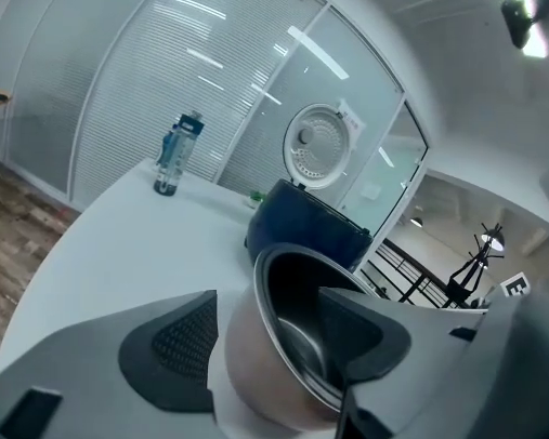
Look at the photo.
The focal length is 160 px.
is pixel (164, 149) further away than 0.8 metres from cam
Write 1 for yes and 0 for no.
0
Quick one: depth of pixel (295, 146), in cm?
44.4 centimetres.
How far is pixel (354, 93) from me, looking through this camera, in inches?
41.7 inches.
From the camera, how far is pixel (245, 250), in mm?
437 millimetres.
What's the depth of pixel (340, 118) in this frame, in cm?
45.0 centimetres.
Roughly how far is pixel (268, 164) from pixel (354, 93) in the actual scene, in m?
0.955 metres.
